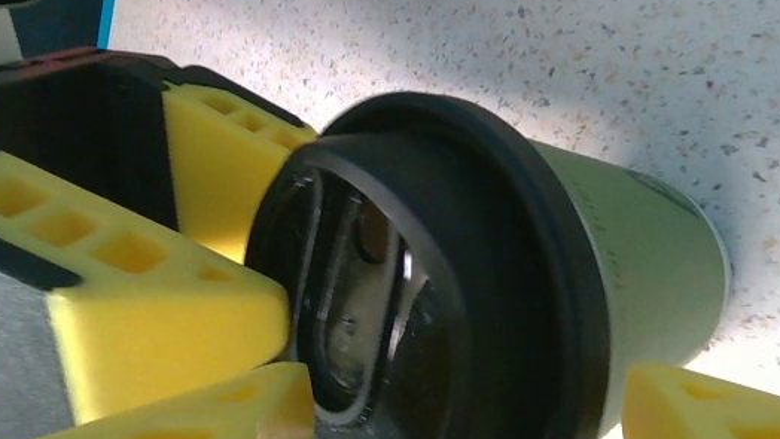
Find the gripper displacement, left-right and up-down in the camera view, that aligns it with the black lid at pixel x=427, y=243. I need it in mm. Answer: 6 mm left, then 26 mm up
